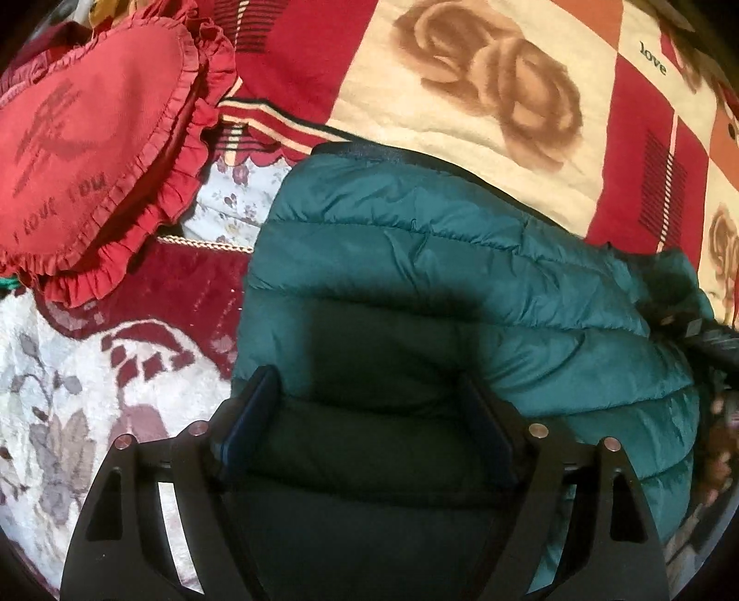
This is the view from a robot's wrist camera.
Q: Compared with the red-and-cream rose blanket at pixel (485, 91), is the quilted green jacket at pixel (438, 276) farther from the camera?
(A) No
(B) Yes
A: (A)
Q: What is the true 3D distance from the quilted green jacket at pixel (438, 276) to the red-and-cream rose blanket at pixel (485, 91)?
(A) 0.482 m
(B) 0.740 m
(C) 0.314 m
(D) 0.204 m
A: (D)
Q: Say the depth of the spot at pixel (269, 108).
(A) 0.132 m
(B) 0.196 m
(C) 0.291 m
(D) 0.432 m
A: (B)
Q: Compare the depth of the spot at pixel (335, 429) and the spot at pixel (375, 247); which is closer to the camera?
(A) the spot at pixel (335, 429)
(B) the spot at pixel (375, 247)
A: (A)
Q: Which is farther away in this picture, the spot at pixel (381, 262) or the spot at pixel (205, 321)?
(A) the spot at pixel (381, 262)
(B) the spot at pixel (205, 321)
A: (B)
